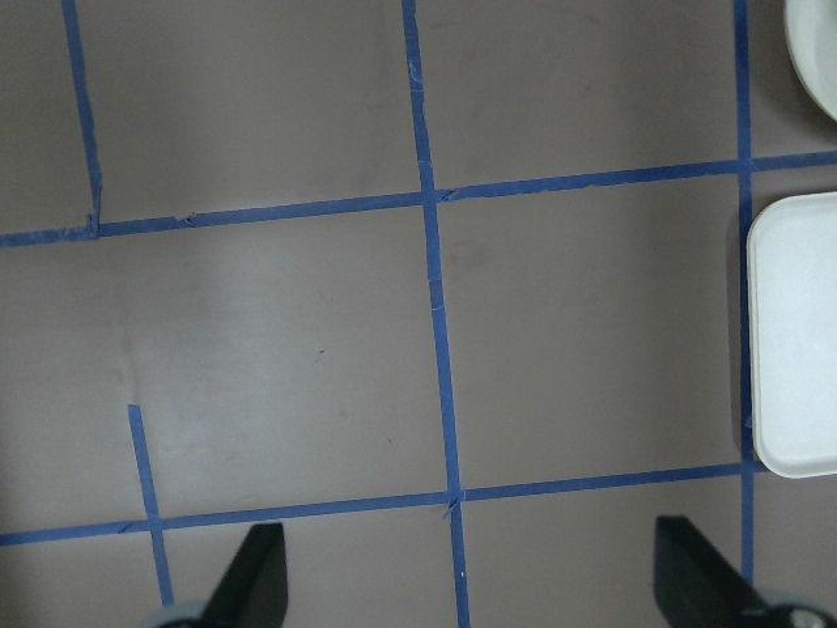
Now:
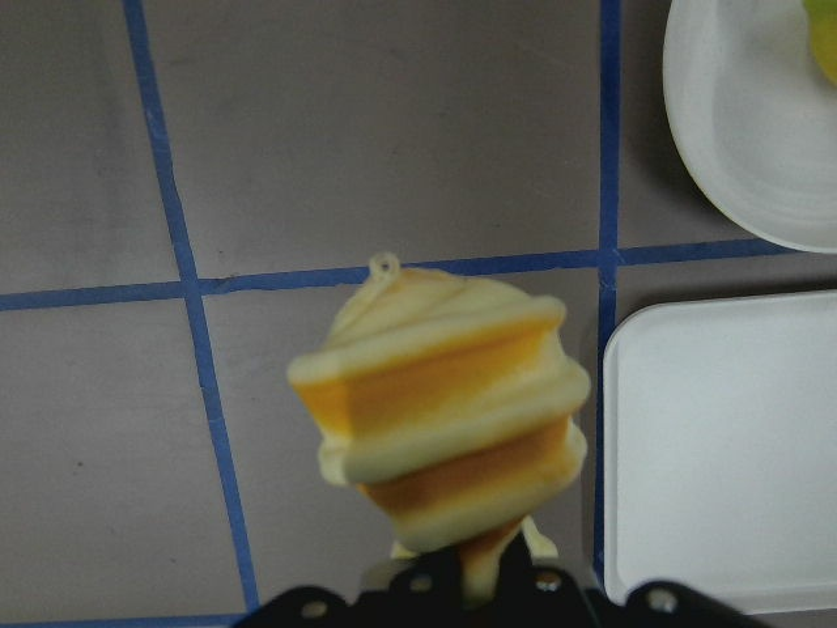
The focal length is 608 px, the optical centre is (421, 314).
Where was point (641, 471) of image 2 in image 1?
[777, 344]
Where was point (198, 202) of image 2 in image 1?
[440, 129]
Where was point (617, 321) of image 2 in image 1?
[755, 212]
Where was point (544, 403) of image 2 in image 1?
out of view
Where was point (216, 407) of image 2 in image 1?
[439, 296]
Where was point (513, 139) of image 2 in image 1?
[673, 77]
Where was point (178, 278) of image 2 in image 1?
[420, 189]
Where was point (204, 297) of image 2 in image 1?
[438, 204]
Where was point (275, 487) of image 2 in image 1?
[480, 366]
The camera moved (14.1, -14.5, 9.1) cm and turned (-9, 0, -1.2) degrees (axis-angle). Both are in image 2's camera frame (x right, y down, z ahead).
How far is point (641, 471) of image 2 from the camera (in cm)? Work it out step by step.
In image 1: (777, 344)
Lens distortion: small
With the camera's turn undone = (777, 344) rotated by (9, 0, 1.2) degrees = (779, 256)
Disparity in y = 256 - 471 = -215 px
Pixels from centre = 256 - 314 = -58 px
Depth = (focal length × move down - pixels from centre × move ahead) / disparity = (608 × (-14.5) - (-58) × 9.1) / (-215) = (-8816 - (-527.8)) / (-215) = -8288.2 / (-215) = 38.5 cm
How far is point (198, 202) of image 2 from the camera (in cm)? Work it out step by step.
In image 1: (440, 129)
Lens distortion: small
With the camera's turn undone = (440, 129) rotated by (9, 0, 1.2) degrees = (446, 19)
Disparity in x = 446 - 198 = 248 px
Pixels from centre = 446 - 421 = 25 px
Depth = (focal length × move right - pixels from centre × move ahead) / disparity = (608 × 14.1 - 25 × 9.1) / 248 = (8572.8 - 227.5) / 248 = 8345.3 / 248 = 33.7 cm
